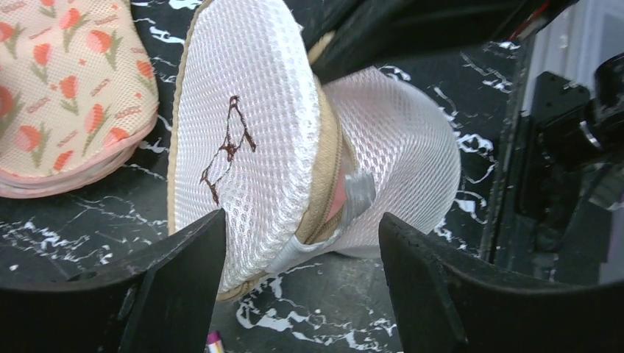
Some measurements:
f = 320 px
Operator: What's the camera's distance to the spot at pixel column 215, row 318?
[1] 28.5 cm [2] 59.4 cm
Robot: 1
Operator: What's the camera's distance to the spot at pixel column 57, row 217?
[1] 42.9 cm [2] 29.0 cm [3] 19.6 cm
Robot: 2
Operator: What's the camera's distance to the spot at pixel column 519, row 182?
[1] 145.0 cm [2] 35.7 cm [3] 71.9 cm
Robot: 2
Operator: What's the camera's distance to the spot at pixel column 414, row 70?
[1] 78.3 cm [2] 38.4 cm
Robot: 2
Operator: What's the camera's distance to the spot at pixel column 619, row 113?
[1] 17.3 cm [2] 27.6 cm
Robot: 2
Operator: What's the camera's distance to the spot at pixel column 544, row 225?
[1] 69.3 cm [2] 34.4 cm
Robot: 2
